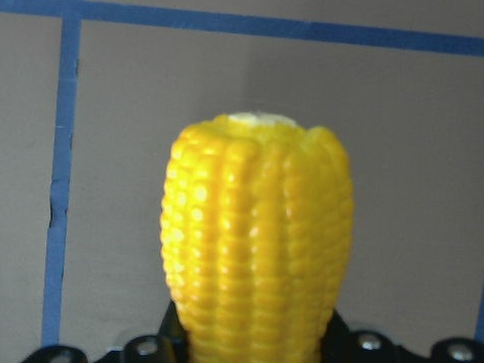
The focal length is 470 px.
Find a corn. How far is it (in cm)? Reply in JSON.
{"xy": [257, 217], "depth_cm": 10.8}
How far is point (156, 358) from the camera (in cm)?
10.8
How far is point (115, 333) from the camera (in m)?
0.262
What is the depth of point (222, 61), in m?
0.244
